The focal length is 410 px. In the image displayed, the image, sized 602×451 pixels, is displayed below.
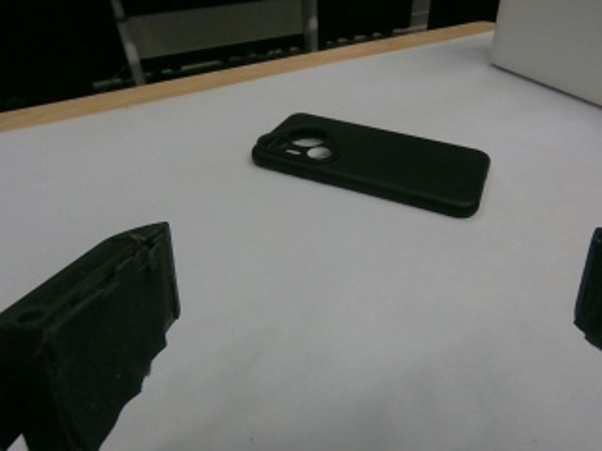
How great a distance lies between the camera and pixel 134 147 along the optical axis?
0.33 m

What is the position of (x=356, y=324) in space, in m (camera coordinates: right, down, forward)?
(0.027, 0.047, 0.194)

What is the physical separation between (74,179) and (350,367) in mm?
234

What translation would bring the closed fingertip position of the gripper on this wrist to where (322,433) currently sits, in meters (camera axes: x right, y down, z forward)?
(-0.012, 0.073, 0.045)

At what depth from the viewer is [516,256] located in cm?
22.2

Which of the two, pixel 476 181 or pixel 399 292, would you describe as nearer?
pixel 399 292

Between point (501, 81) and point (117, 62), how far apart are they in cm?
160.3

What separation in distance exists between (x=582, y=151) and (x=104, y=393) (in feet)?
1.18

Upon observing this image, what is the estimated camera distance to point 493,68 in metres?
0.44

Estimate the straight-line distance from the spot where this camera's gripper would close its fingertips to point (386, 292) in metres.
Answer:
0.10

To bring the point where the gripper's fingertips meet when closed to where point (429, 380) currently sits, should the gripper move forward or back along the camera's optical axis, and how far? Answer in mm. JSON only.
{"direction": "forward", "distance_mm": 58}

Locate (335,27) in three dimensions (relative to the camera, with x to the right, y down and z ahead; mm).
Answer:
(204, -1137, 2326)

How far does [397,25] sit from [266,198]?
2632 millimetres

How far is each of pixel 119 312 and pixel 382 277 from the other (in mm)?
162

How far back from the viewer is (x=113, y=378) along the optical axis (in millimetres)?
72

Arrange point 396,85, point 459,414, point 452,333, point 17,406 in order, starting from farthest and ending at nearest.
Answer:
point 396,85 > point 452,333 > point 459,414 > point 17,406

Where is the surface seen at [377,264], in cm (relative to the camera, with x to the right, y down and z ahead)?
(4.3, 2.1, 22.3)

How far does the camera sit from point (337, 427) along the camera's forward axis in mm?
158

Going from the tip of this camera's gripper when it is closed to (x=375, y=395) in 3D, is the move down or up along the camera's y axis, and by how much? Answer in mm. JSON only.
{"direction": "down", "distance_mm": 63}

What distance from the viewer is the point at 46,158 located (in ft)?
1.05

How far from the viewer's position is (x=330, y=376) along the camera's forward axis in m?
0.17

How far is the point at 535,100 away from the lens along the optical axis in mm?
378

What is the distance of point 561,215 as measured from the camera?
0.813 ft

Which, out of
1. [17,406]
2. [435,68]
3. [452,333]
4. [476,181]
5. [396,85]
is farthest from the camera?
[435,68]

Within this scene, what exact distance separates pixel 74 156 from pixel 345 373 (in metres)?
0.26

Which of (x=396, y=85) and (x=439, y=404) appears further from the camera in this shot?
(x=396, y=85)

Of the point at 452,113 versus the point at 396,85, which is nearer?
the point at 452,113
